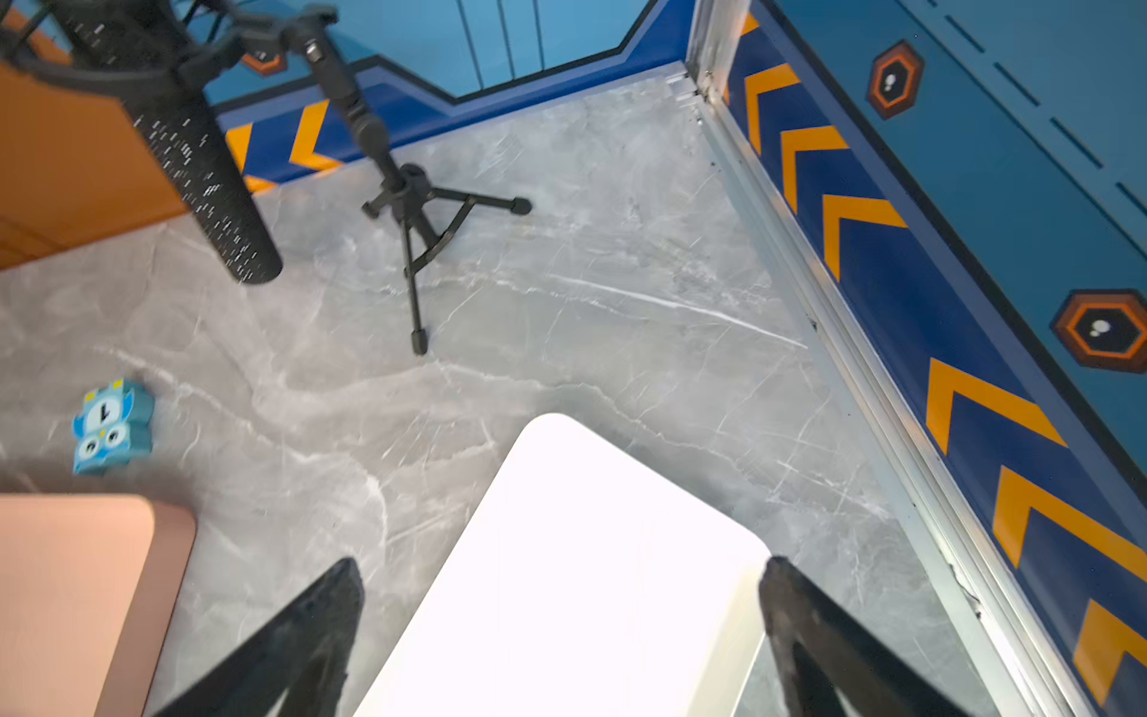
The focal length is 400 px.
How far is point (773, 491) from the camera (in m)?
0.301
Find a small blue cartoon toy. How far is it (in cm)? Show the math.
Pixel: (113, 434)
Opposite edges: (113, 383), (113, 465)
Apparent size = 465 − 383 = 82 px
Real size ≈ 6.9 cm
Depth = focal length × real size / apparent size = 400 × 6.9 / 82 = 33.7 cm
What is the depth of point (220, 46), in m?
0.204
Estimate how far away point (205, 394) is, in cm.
37.1
